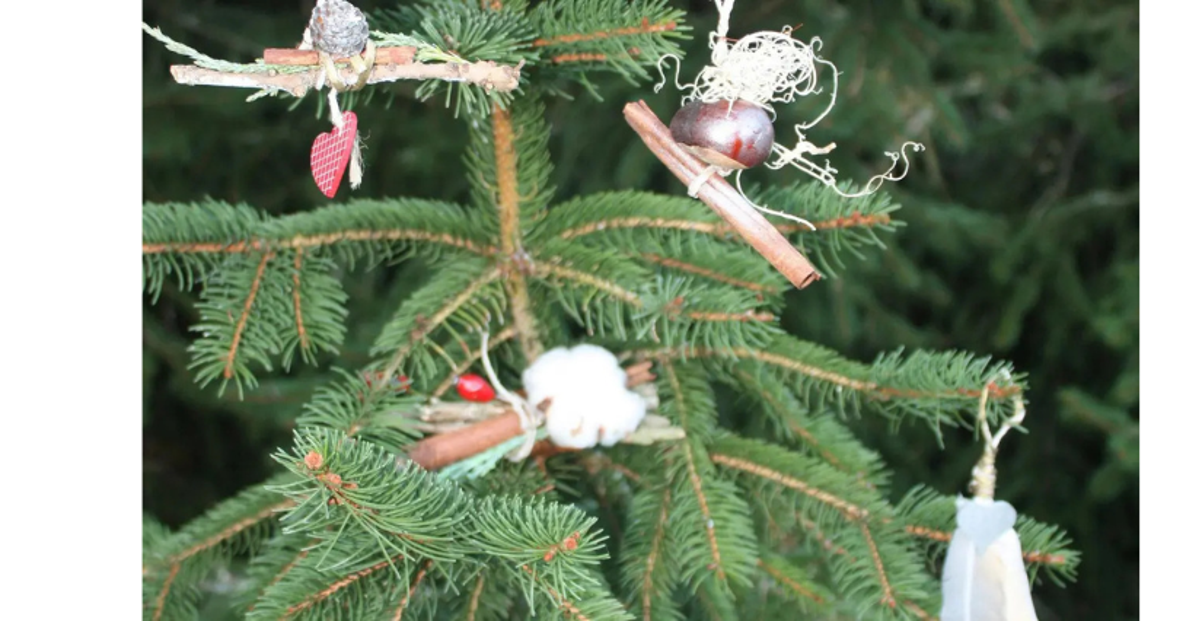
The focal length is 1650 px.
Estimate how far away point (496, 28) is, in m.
0.49
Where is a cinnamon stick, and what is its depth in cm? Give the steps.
Pixel: (491, 433)
Edges: (410, 459), (654, 378)
Apparent size = √((654 - 410)² + (459 - 378)²) = 257 px
Actual size ≈ 8.1 cm
Depth = focal length × actual size / apparent size = 1650 × 8.1 / 257 = 52.0 cm
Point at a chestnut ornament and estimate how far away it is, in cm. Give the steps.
Pixel: (724, 133)
Edges: (670, 123), (772, 140)
Apparent size = √((772 - 670)² + (140 - 123)²) = 103 px
Actual size ≈ 3.0 cm
Depth = focal length × actual size / apparent size = 1650 × 3.0 / 103 = 48.1 cm
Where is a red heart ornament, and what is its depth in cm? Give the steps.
Pixel: (332, 155)
Edges: (321, 190), (348, 112)
Apparent size = √((348 - 321)² + (190 - 112)²) = 83 px
Actual size ≈ 2.3 cm
Depth = focal length × actual size / apparent size = 1650 × 2.3 / 83 = 45.7 cm
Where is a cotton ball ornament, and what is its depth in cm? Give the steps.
Pixel: (583, 397)
Edges: (533, 363), (633, 430)
Apparent size = √((633 - 533)² + (430 - 363)²) = 120 px
Actual size ≈ 3.8 cm
Depth = focal length × actual size / apparent size = 1650 × 3.8 / 120 = 52.2 cm
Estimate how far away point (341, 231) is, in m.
0.52
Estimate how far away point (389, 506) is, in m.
0.45
